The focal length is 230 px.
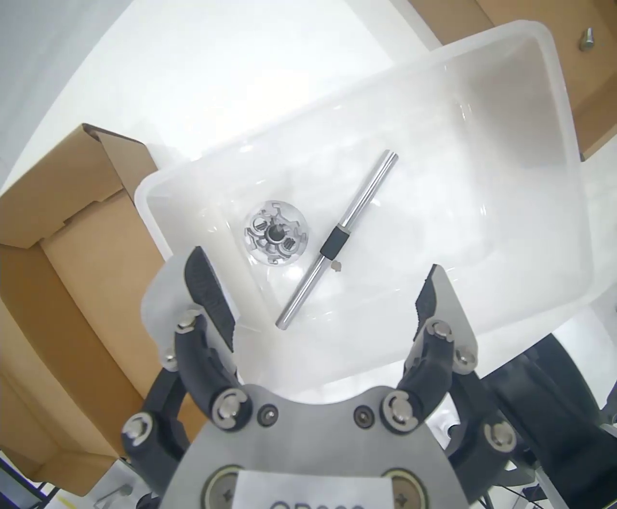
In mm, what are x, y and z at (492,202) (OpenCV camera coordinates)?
(197, -56, 231)

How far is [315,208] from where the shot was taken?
24.4 centimetres

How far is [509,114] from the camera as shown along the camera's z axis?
206 millimetres

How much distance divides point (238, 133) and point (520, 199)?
302mm

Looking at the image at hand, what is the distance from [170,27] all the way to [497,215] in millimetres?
382

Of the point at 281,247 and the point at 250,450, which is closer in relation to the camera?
the point at 250,450

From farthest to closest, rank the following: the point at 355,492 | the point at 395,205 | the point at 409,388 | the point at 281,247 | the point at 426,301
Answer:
the point at 395,205
the point at 281,247
the point at 426,301
the point at 409,388
the point at 355,492

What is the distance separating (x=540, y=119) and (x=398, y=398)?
1.017 ft

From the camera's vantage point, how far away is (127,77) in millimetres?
227

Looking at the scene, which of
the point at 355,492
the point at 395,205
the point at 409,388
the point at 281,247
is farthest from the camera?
the point at 395,205

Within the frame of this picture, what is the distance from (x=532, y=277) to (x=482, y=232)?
86 millimetres

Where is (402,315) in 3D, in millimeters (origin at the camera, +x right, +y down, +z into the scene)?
(116, 69, 267)

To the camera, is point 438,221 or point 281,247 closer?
point 281,247

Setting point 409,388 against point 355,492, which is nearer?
point 355,492

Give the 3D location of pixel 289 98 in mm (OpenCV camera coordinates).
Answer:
(-13, -155, 221)

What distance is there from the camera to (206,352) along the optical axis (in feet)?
0.254

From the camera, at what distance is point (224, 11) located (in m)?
0.202

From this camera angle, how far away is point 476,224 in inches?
9.35

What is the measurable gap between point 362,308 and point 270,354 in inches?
5.10

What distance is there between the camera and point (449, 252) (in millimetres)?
246

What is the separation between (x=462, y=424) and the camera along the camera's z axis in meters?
0.068

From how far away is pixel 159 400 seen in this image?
0.242 feet

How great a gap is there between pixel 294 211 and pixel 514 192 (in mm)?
232
